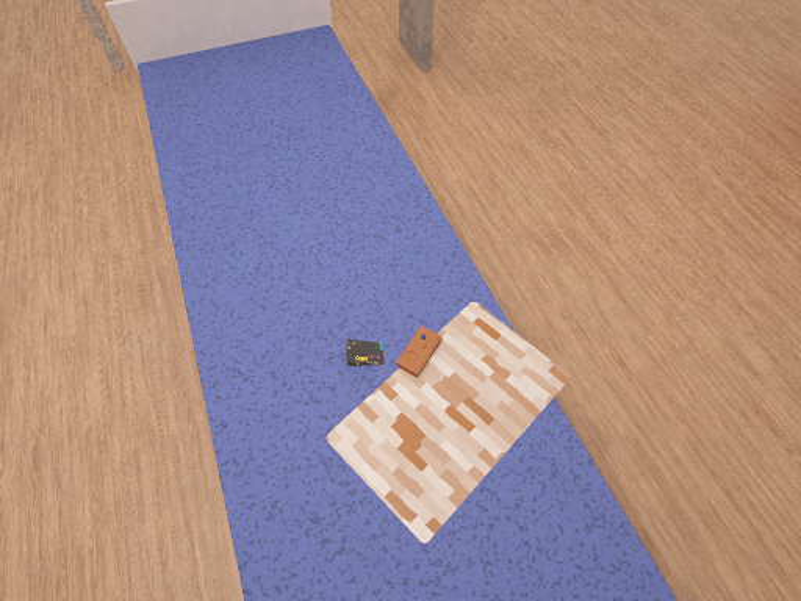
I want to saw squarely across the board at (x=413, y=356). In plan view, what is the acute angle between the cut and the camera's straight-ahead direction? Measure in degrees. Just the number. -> 58
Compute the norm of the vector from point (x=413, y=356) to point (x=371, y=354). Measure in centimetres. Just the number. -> 8
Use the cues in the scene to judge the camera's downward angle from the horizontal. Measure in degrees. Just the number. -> 57
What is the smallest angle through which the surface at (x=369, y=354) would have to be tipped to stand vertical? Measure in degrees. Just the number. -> 71
